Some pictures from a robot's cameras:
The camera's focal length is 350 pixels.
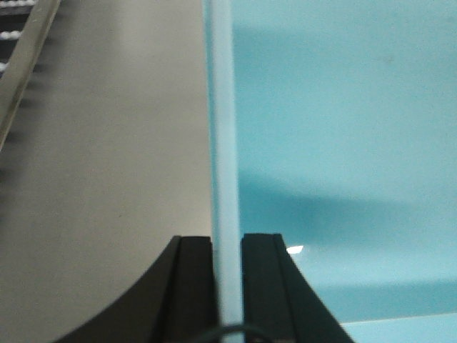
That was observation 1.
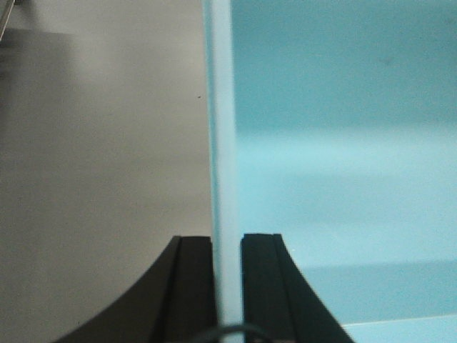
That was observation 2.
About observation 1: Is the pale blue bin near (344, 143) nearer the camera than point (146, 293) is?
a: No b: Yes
a
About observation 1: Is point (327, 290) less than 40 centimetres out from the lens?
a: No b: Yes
b
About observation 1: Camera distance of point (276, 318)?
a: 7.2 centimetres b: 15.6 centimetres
a
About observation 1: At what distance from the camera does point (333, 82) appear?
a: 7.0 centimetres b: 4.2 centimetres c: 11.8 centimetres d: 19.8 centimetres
d
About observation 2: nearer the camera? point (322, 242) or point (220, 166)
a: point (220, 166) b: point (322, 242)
a
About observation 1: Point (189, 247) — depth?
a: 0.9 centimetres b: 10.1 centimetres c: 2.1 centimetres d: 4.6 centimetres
b
